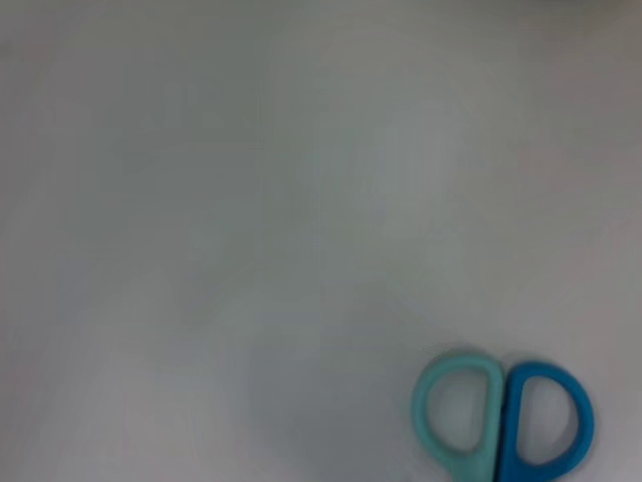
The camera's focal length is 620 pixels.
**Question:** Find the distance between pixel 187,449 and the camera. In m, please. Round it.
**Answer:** Approximately 0.20 metres.

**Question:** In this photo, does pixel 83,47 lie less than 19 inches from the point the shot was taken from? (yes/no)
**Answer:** yes

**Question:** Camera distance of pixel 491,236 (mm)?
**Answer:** It's about 191 millimetres away.

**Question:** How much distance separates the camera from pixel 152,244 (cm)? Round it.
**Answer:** 20 centimetres from the camera.

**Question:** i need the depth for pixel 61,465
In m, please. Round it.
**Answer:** The depth is 0.20 metres.

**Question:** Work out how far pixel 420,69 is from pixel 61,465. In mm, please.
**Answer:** Just about 171 millimetres.

